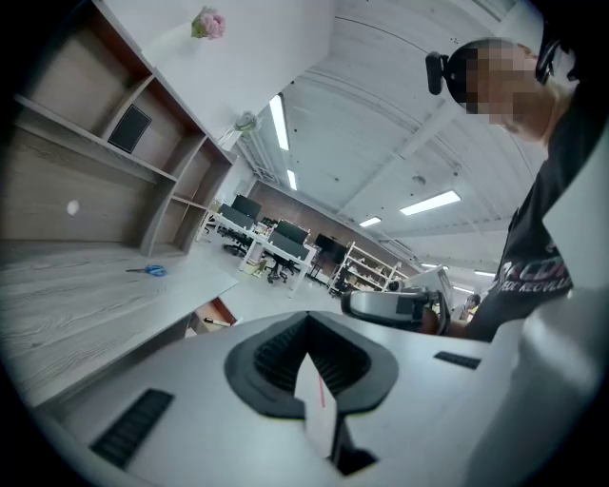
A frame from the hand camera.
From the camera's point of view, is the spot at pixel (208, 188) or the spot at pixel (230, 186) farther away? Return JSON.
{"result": "spot at pixel (230, 186)"}
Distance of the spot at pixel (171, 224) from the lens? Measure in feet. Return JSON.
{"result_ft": 2.0}
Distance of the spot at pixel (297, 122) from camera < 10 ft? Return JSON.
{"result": true}
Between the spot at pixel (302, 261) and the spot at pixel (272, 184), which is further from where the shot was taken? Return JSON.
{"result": "spot at pixel (272, 184)"}
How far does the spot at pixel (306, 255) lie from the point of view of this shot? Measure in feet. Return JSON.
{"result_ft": 8.8}
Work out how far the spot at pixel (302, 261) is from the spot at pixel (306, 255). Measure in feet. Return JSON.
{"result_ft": 0.5}
